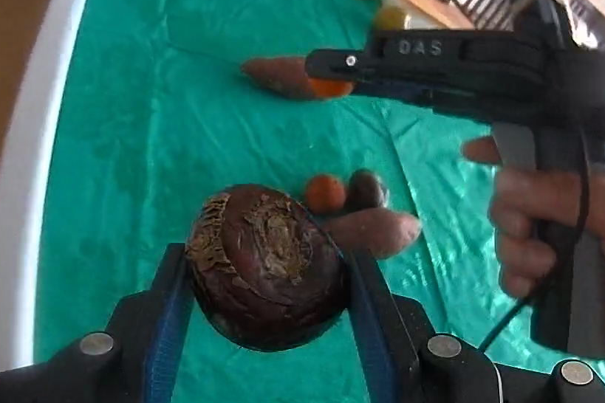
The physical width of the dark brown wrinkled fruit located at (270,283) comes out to 36 millimeters.
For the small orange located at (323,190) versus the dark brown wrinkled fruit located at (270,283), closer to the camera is the dark brown wrinkled fruit.
